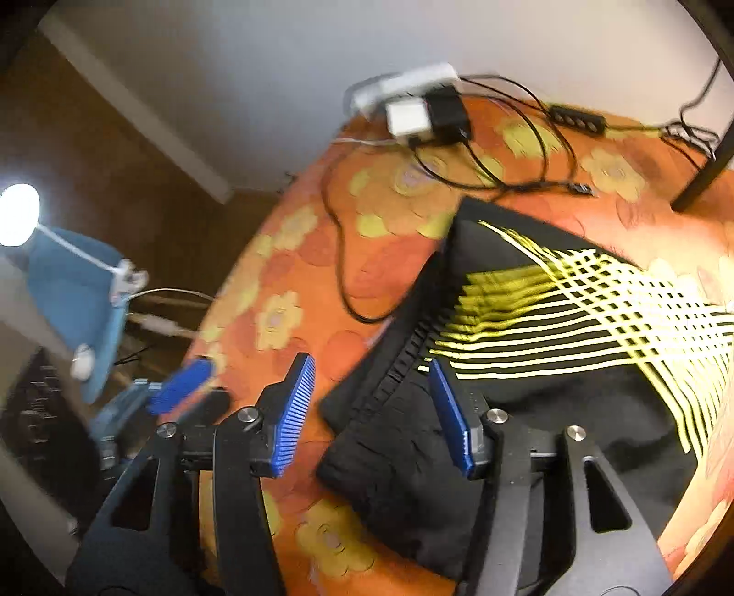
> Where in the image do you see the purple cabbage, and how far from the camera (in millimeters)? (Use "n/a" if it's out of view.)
n/a
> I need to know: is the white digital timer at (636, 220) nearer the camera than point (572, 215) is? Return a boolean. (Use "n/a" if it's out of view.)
n/a
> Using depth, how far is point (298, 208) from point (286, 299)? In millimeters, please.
around 134 mm
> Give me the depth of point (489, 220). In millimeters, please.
around 178 mm
